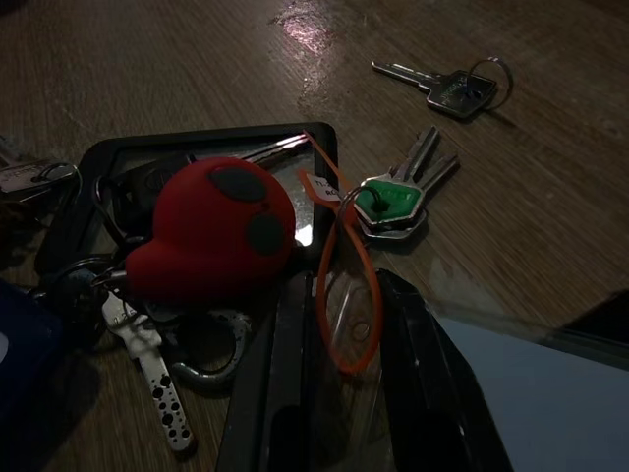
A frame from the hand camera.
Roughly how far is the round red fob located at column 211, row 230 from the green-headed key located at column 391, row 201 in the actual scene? About 0.061 metres.
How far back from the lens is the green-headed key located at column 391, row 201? About 0.133 metres.
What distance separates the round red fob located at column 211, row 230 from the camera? About 0.104 metres.
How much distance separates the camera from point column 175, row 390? About 0.109 metres.
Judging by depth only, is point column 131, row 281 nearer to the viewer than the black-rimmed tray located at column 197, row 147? Yes.
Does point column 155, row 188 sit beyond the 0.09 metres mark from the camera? Yes.
